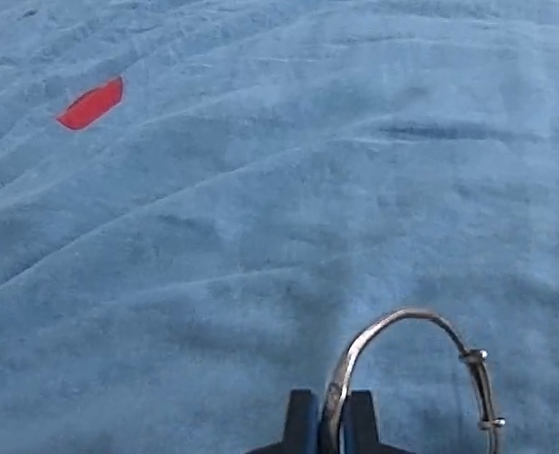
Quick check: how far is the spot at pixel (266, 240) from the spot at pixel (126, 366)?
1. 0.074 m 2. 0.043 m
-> 1
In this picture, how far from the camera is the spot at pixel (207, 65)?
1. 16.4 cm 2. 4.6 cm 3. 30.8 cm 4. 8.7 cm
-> 3
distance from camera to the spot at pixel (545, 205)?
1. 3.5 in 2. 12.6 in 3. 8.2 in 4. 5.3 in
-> 3
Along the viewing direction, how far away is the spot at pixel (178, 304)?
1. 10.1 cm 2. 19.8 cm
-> 2
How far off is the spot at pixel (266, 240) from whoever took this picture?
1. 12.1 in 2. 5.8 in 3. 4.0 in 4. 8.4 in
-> 4
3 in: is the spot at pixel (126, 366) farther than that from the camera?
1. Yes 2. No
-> 1
